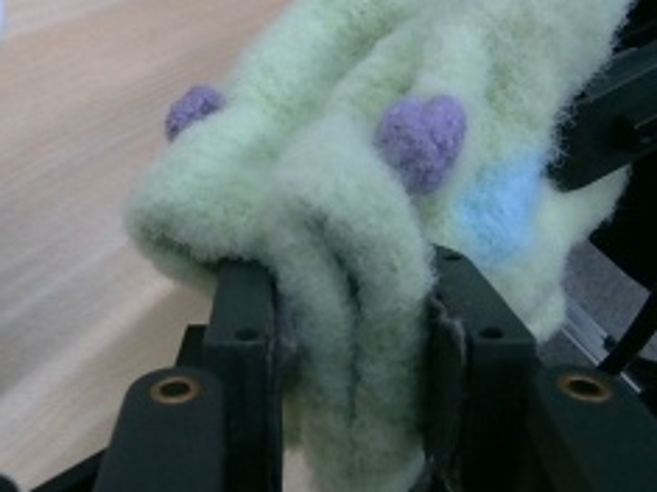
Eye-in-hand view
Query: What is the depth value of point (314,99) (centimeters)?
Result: 10.6 cm
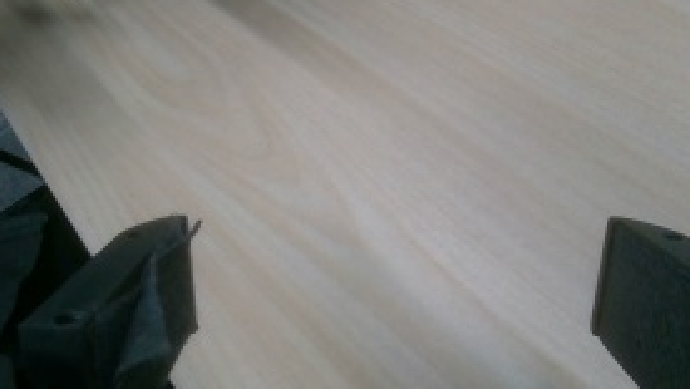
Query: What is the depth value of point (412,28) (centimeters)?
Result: 19.7 cm
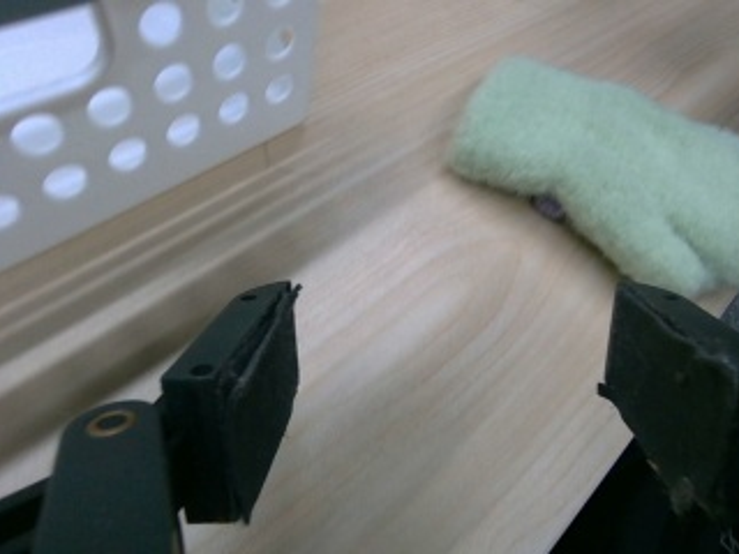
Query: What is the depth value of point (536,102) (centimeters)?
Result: 16.4 cm
